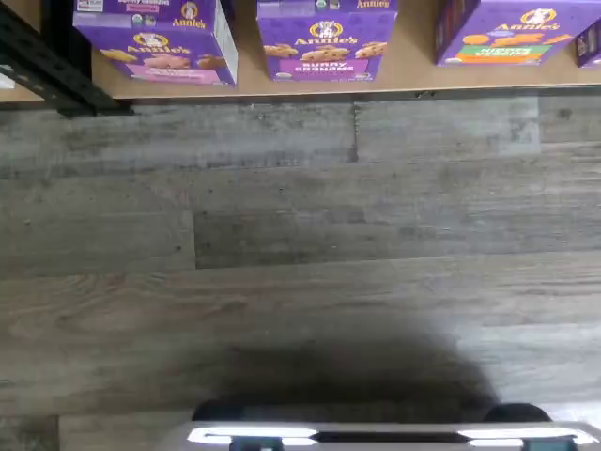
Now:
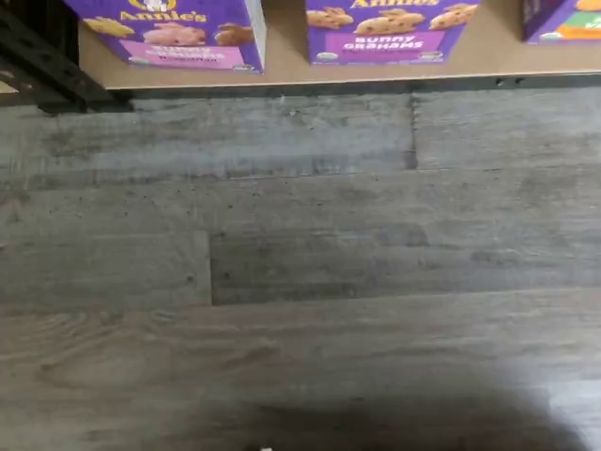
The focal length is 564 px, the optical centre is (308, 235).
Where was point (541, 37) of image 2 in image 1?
[446, 61]
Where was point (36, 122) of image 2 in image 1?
[55, 123]
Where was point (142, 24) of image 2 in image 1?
[143, 54]
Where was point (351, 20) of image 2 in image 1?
[297, 52]
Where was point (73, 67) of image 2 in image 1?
[89, 82]
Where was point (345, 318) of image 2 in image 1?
[300, 278]
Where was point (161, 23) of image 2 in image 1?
[157, 54]
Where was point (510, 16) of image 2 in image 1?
[424, 45]
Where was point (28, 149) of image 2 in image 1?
[49, 145]
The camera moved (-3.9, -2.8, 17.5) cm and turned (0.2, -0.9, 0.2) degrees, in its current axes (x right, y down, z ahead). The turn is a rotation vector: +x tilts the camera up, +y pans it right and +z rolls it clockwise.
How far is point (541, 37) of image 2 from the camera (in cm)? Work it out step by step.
Match in image 1: (446, 61)
Lens distortion: small
Corrected for the turn = (446, 61) rotated by (-0.2, 0.9, -0.2) degrees = (455, 62)
Disparity in x = 455 − 541 = -86 px
Pixels from centre = 455 − 308 = 147 px
Depth = (focal length × move right − pixels from centre × move ahead) / disparity = (564 × (-3.9) − 147 × 17.5) / (-86) = (-2199.6 − 2572.5) / (-86) = -4772.1 / (-86) = 55.5 cm
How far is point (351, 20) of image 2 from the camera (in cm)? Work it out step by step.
Match in image 1: (297, 52)
Lens distortion: small
Corrected for the turn = (297, 52) rotated by (-0.2, 0.9, -0.2) degrees = (305, 54)
Disparity in x = 305 − 351 = -46 px
Pixels from centre = 305 − 308 = -3 px
Depth = (focal length × move right − pixels from centre × move ahead) / disparity = (564 × (-3.9) − (-3) × 17.5) / (-46) = (-2199.6 − (-52.5)) / (-46) = -2147.1 / (-46) = 46.7 cm
